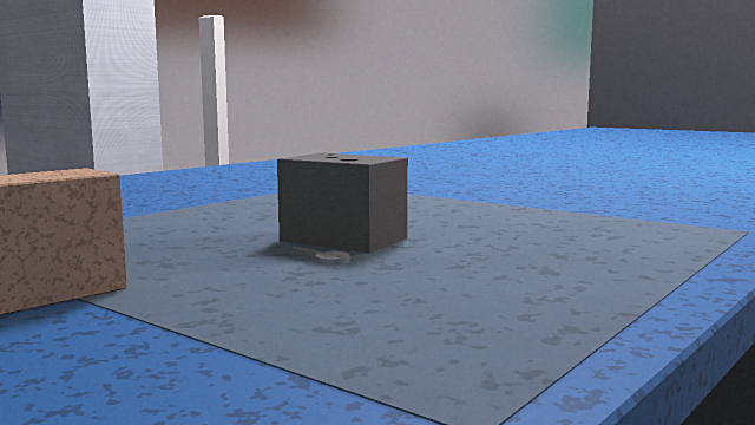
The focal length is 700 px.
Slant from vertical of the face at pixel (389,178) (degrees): 0
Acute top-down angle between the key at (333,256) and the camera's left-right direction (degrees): 34
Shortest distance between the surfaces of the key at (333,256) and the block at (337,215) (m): 0.016
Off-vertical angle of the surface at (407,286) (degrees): 90
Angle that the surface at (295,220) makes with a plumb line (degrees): 0
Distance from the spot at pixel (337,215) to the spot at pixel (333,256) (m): 0.037
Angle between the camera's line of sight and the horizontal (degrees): 10
